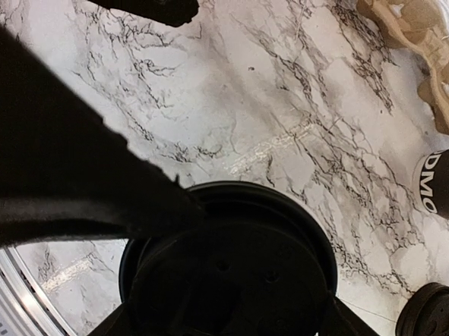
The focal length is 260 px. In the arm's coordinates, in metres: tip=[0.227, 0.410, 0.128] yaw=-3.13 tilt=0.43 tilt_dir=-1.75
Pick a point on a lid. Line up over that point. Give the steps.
Lid: at (241, 303)
Spot straight below the gripper: (230, 312)
Offset right in the image ≈ 0.003 m
Offset up in the image ≈ 0.010 m
Image right, in the arm's axes = (cos(yaw), sin(yaw)) = (cos(-3.13), sin(-3.13)) = (-1.000, -0.012)
Image up, in the arm's axes = (-sin(yaw), cos(yaw)) = (0.012, -1.000)
Move = offset right · image right + offset up · image up = 0.003 · (-1.000, -0.012) + 0.010 · (0.012, -1.000) = (-0.003, -0.010) m
New position = tip + move = (0.227, 0.410) + (-0.003, -0.010) = (0.224, 0.400) m
Distance to move = √((-0.003)² + (-0.010)²) = 0.010 m
Lined up before the move (within 0.02 m)? 0.010 < 0.02, so yes
